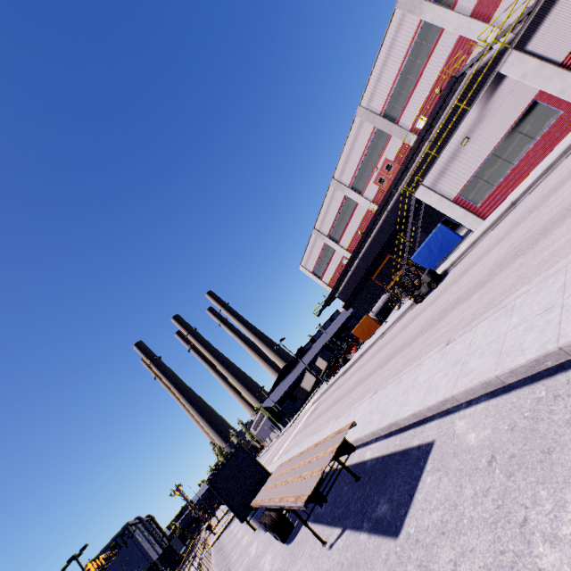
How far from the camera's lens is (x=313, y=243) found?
4228 cm

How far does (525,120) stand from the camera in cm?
1591

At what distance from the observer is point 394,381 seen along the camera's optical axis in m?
11.2

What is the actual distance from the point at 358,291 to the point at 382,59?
25.6m

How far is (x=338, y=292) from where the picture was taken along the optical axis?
44.7 m

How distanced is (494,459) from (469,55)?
28243 mm

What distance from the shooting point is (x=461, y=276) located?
15.1 metres

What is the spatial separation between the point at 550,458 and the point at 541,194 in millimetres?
13149

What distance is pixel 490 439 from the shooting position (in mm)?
5027

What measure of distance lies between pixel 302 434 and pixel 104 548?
72.8 metres

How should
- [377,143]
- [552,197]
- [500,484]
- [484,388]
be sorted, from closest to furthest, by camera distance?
[500,484], [484,388], [552,197], [377,143]

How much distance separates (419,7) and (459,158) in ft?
43.0

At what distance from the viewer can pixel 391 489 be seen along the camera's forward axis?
6.82 m

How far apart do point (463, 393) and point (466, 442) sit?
0.94 metres

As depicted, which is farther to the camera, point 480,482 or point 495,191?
point 495,191

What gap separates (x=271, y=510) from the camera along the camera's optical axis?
439 inches

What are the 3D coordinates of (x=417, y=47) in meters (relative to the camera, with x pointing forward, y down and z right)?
(23.19, -19.31, 10.69)

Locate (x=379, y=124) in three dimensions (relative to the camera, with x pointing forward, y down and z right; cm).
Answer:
(2773, -1564, 914)

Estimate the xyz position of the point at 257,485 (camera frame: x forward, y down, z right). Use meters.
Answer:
(16.16, 11.33, -1.59)

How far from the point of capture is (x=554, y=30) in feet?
44.4

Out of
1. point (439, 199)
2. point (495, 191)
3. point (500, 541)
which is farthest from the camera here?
point (439, 199)

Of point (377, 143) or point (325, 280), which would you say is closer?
point (377, 143)

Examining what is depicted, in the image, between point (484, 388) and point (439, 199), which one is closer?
point (484, 388)
